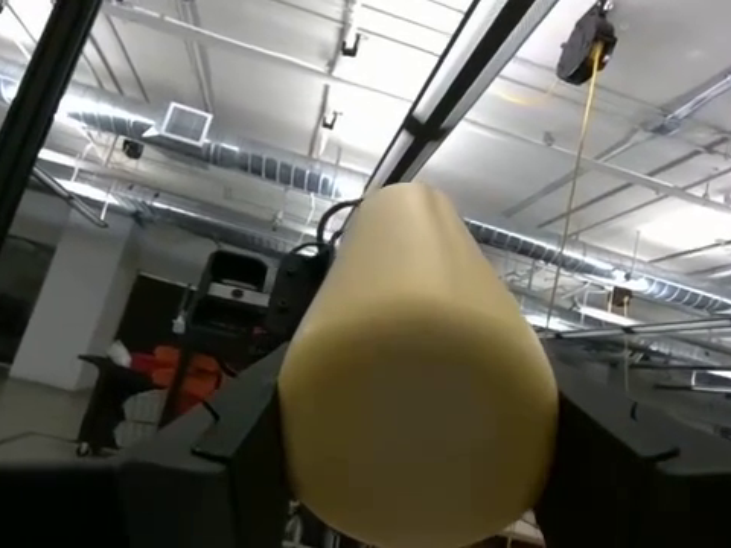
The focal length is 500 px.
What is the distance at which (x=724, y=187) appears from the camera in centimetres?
286.1

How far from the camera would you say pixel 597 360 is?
501.2 centimetres

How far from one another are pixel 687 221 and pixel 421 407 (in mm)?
3893

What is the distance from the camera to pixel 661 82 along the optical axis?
2.303 metres

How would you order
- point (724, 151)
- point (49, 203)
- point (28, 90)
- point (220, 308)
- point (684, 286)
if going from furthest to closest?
point (49, 203) > point (684, 286) > point (724, 151) > point (28, 90) > point (220, 308)

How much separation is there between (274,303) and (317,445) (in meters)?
0.209

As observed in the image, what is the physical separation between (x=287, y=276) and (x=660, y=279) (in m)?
4.182

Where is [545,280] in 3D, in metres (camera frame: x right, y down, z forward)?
(1.555, 0.059, 4.291)

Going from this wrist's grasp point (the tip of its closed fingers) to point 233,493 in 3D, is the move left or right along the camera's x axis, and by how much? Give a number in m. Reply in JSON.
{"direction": "left", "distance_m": 0.023}

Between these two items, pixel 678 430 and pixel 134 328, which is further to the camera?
pixel 134 328

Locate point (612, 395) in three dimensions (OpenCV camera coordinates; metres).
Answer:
(0.039, 0.019, 0.078)

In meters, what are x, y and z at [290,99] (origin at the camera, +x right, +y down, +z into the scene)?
(-0.468, -1.076, 3.024)

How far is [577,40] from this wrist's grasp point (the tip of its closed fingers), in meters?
2.352

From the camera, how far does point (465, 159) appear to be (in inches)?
124.04

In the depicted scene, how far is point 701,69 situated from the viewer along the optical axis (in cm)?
218.2

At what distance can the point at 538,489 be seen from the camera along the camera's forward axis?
0.257 ft

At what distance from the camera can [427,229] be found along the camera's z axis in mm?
112

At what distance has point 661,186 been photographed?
2859mm

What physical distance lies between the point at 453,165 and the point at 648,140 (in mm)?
1106

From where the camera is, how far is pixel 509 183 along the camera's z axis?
3297mm

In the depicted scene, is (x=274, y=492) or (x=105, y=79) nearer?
(x=274, y=492)

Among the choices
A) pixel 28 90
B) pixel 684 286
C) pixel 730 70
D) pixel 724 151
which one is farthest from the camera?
pixel 684 286

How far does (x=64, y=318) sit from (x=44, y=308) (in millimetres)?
202

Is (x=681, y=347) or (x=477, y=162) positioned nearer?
(x=477, y=162)

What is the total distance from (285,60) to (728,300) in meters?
3.710

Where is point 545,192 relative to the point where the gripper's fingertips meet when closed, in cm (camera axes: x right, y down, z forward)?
(117.9, -55.6, 316.4)

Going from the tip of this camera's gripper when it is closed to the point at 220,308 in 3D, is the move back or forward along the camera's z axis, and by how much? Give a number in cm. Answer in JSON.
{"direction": "forward", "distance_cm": 17.9}
